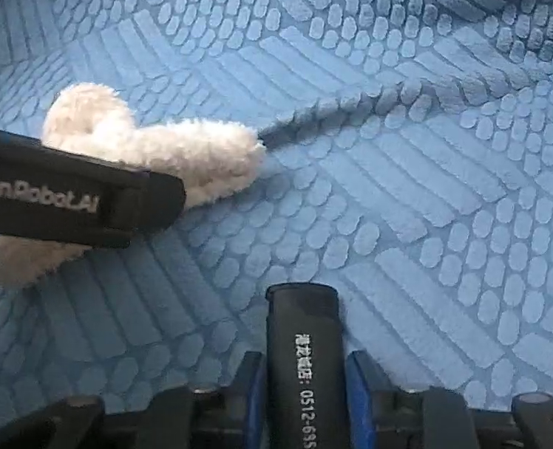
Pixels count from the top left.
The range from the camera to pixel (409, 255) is 20.2 centimetres.
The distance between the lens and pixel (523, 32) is 25.7 centimetres.
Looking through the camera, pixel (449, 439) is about 7.5 centimetres away.
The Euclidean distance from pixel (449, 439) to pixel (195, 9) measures 28.4 centimetres.
